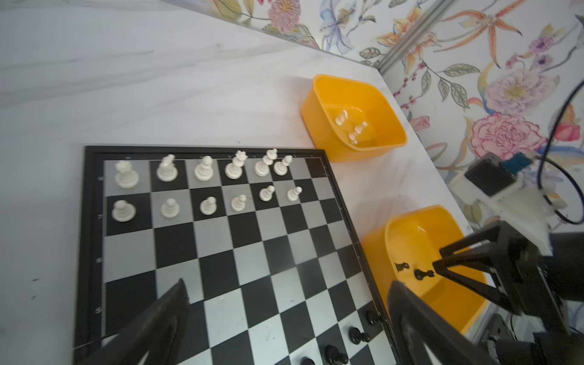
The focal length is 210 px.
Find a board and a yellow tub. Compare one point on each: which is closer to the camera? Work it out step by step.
Board: pixel (270, 264), depth ≈ 23.8 cm
Yellow tub: pixel (337, 94), depth ≈ 46.2 cm
Compare the depths: 23.8 < 46.2
Answer: board
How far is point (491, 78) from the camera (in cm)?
57.5
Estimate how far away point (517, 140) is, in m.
0.55
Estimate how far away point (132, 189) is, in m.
0.20
